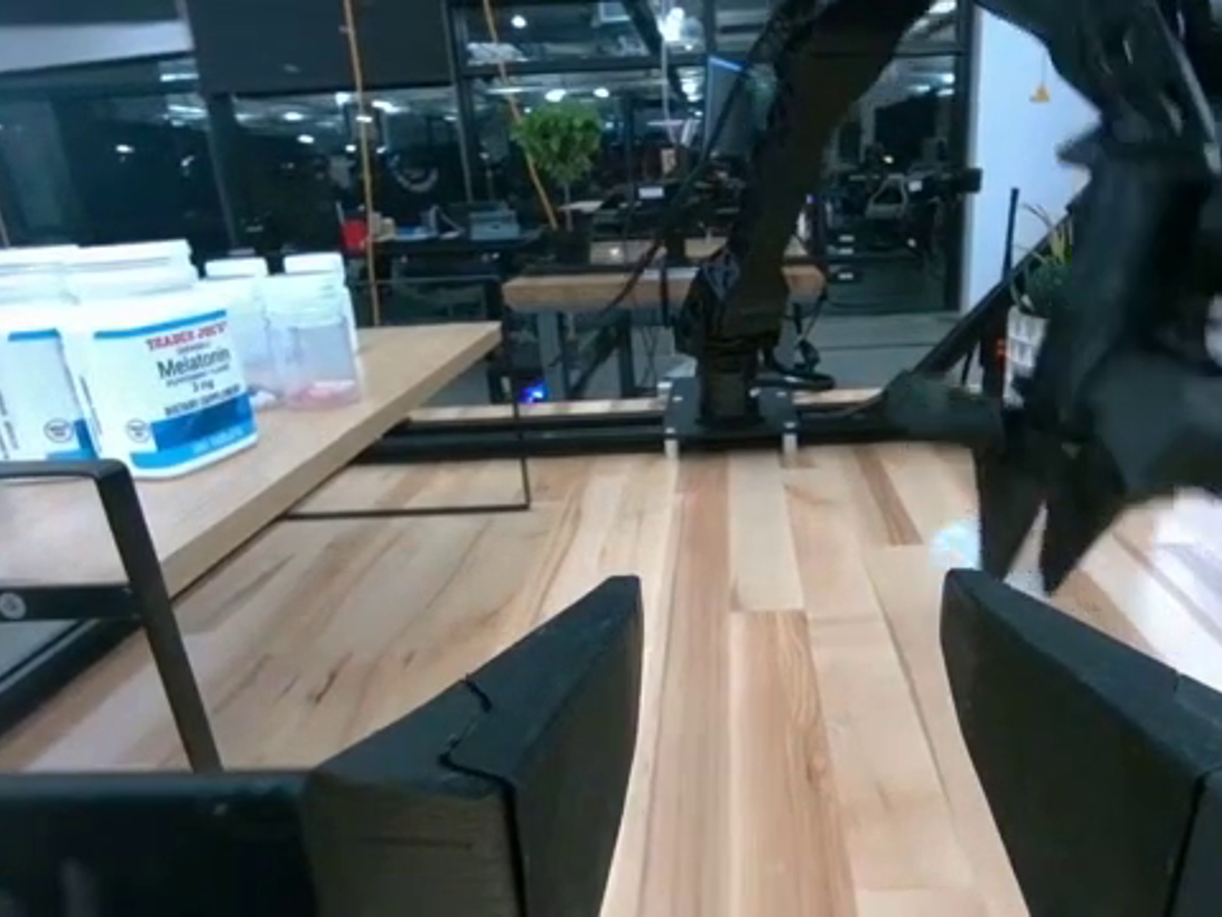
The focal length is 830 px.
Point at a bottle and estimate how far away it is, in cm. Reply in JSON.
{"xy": [316, 365], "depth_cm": 40.0}
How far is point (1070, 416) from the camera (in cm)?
36.4
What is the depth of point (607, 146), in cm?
278.4
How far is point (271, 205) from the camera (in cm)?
308.3
